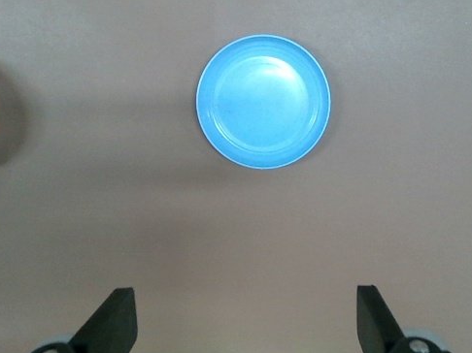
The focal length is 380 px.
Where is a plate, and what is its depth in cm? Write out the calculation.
Position in the image: (263, 101)
Edge pixels: (196, 101), (329, 101)
Size in the image = 329 - 196 = 133 px
True size ~ 19.6 cm
Distance from the camera = focal length * true size / size in the image = 380 * 19.6 / 133 = 56.0 cm
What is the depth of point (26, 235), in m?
0.642
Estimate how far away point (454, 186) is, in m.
0.598
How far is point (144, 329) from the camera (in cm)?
67.8
